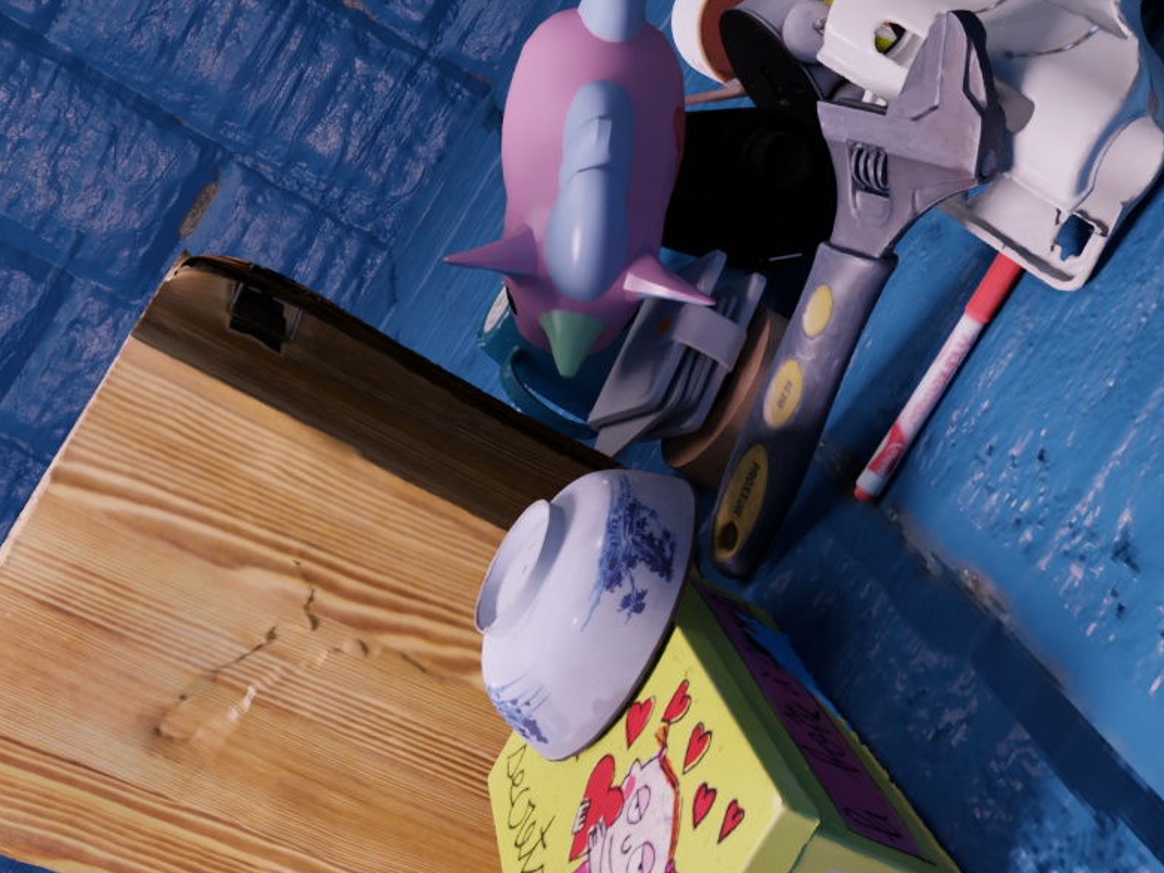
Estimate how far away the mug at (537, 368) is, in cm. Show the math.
Edges: (478, 333), (603, 386)
Physical span ≈ 8.4 cm
Span in pixels = √((603 − 478)² + (386 − 333)²) = 136 px
Focal length ≈ 1370 px
Depth = focal length × physical span / span in pixels = 1370 × 8.4 / 136 = 84.6 cm
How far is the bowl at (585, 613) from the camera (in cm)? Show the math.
Edges: (678, 478), (539, 755)
Physical span ≈ 11.4 cm
Span in pixels = √((678 − 539)² + (755 − 478)²) = 310 px
Depth = focal length × physical span / span in pixels = 1370 × 11.4 / 310 = 50.4 cm
